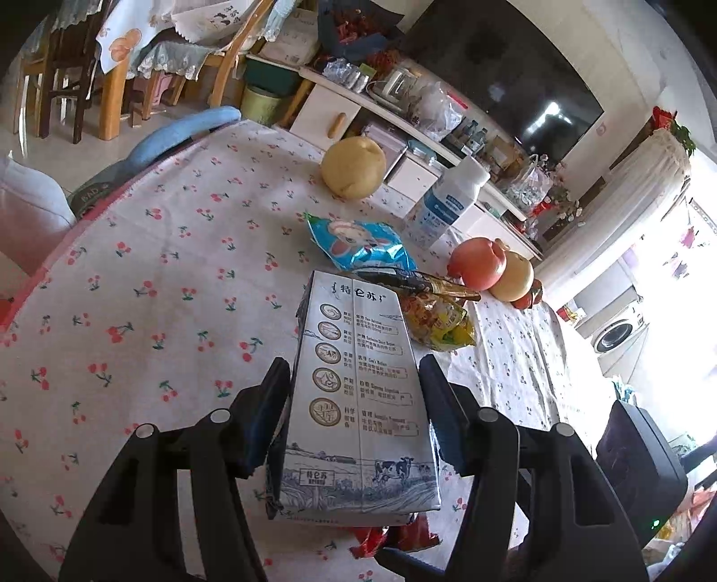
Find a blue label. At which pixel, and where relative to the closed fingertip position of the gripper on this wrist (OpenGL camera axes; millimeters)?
[449,202], offset (115, 143, -174)

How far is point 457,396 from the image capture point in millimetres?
91

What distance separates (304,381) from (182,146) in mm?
298

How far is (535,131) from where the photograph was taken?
1.17 metres

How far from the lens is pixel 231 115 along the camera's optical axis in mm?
313

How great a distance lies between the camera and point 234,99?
1.09 metres

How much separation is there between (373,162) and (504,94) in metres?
1.47

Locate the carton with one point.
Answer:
(359, 403)

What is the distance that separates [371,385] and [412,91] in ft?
4.59

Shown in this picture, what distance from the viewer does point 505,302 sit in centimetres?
41.0

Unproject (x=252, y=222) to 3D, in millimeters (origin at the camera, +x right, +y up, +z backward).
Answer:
(-89, 62, -224)

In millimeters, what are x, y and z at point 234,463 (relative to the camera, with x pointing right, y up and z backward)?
(-34, -48, -61)

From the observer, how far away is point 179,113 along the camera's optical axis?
1.01 metres

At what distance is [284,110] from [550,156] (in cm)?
160.1

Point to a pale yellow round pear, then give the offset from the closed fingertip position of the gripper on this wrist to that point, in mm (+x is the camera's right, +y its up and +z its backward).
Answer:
[354, 167], offset (0, 177, -160)

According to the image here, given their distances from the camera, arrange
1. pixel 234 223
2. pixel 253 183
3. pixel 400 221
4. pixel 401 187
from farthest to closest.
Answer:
pixel 401 187
pixel 400 221
pixel 253 183
pixel 234 223

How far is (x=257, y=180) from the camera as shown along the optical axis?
0.866 ft

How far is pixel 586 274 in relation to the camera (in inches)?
53.57

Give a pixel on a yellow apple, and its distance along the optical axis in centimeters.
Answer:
[516, 277], 36.4 centimeters

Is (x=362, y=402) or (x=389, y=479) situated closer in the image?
(x=389, y=479)

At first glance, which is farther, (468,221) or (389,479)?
(468,221)
